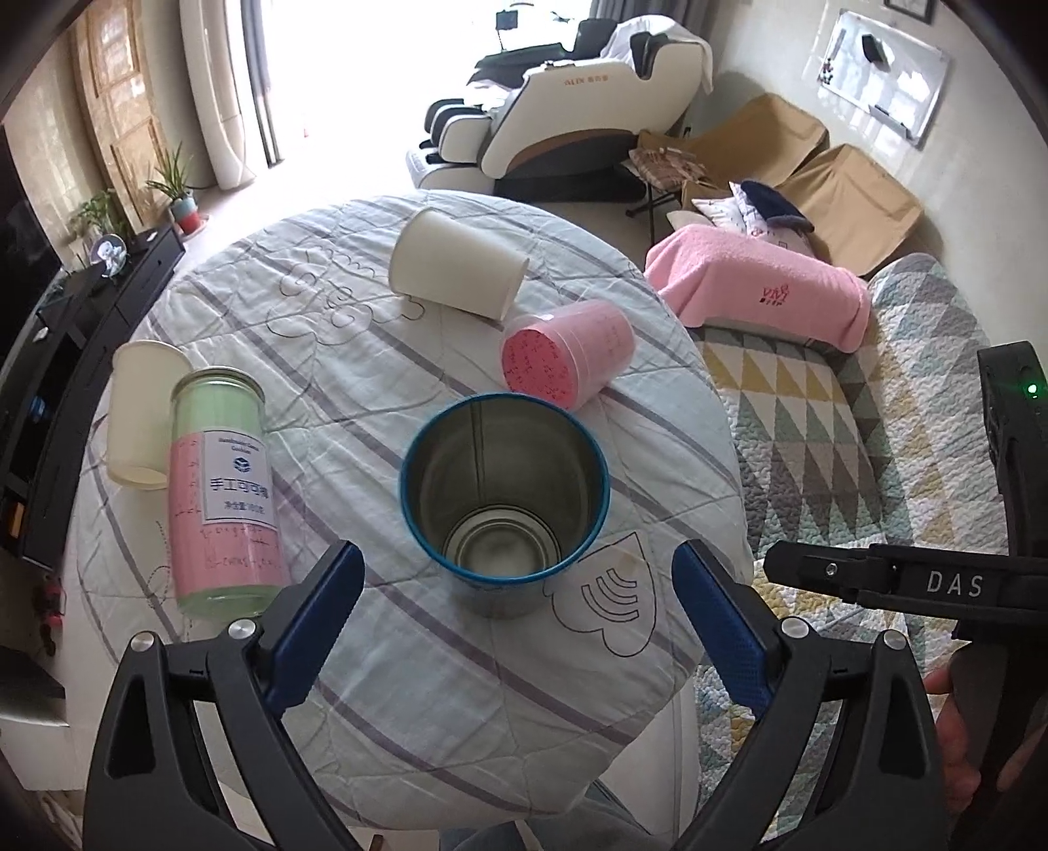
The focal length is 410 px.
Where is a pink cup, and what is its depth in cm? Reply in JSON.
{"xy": [558, 355], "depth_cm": 21.9}
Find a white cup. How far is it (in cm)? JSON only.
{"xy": [445, 261], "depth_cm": 25.8}
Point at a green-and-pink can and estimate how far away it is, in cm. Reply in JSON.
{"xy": [227, 562], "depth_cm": 14.0}
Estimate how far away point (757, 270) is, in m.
0.677
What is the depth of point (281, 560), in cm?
17.3
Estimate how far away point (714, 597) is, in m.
0.086
